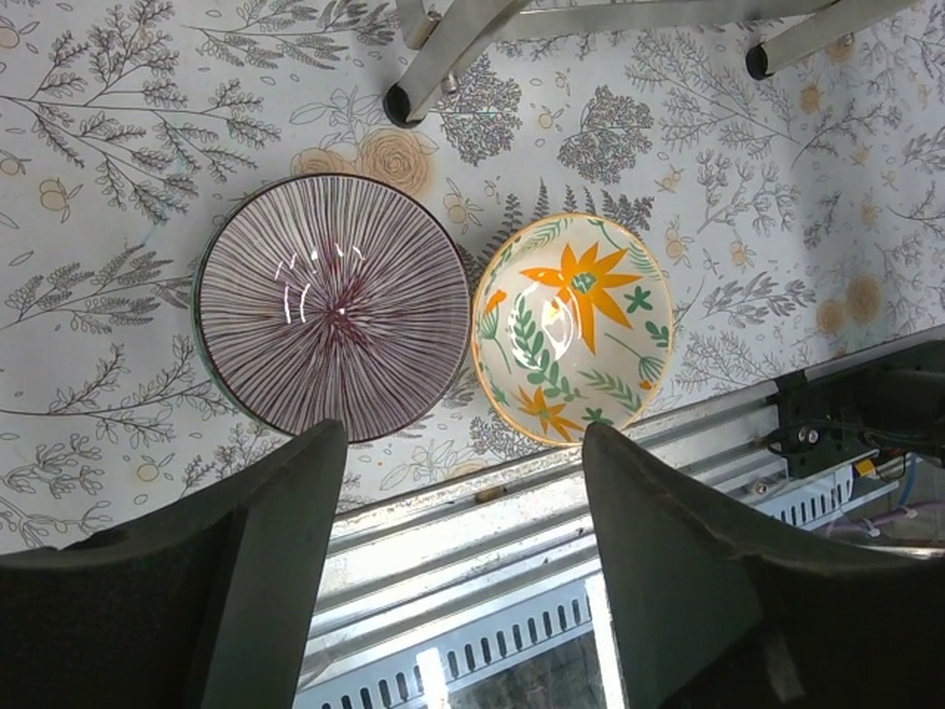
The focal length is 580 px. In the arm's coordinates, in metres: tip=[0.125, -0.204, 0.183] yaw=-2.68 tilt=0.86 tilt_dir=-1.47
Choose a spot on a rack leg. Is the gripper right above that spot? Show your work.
Rack leg: at (775, 59)
Going straight down, the gripper lands at: (355, 378)
Offset right in the image ≈ 0.295 m
Offset up in the image ≈ 0.207 m
Image right, in the arm's axes = (cos(yaw), sin(yaw)) = (cos(-2.68), sin(-2.68)) = (-0.895, -0.445)
Image up, in the arm's axes = (-sin(yaw), cos(yaw)) = (0.445, -0.895)
Move = offset right × image right + offset up × image up = 0.295 × (-0.895, -0.445) + 0.207 × (0.445, -0.895) = (-0.172, -0.317) m
New position = tip + move = (0.125, -0.204) + (-0.172, -0.317) = (-0.047, -0.521) m
Length of the move = √((-0.172)² + (-0.317)²) = 0.361 m
Lined up (within 0.02 m)? 0.361 ≥ 0.02, so no
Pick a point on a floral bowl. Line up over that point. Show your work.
Floral bowl: at (572, 309)
Going straight down, the gripper lands at: (355, 378)
Offset right in the image ≈ 0.137 m
Offset up in the image ≈ 0.035 m
Image right, in the arm's axes = (cos(yaw), sin(yaw)) = (cos(-2.68), sin(-2.68)) = (-0.895, -0.445)
Image up, in the arm's axes = (-sin(yaw), cos(yaw)) = (0.445, -0.895)
Move = offset right × image right + offset up × image up = 0.137 × (-0.895, -0.445) + 0.035 × (0.445, -0.895) = (-0.107, -0.092) m
New position = tip + move = (0.125, -0.204) + (-0.107, -0.092) = (0.018, -0.296) m
Length of the move = √((-0.107)² + (-0.092)²) = 0.141 m
Lined up before the move (within 0.02 m)? 0.141 ≥ 0.02, so no
